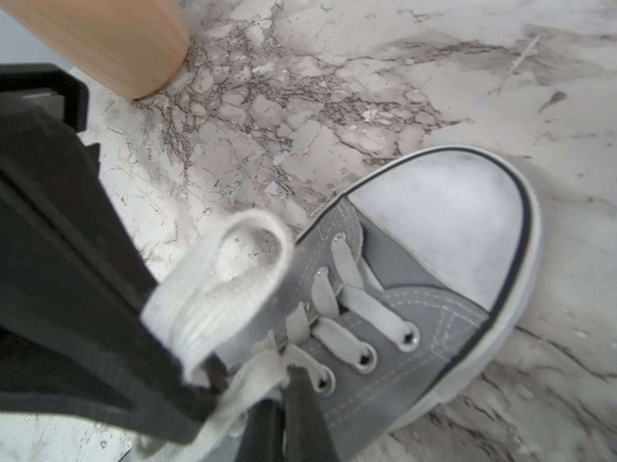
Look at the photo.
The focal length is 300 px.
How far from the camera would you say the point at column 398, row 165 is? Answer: approximately 0.144 m
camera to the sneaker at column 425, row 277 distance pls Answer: approximately 0.114 m
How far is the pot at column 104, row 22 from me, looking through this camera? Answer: approximately 0.229 m
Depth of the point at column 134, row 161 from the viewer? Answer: approximately 0.271 m
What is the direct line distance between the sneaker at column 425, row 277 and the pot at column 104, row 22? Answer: approximately 0.301 m
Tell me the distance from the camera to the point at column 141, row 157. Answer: approximately 0.270 m
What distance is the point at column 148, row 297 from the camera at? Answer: approximately 0.065 m
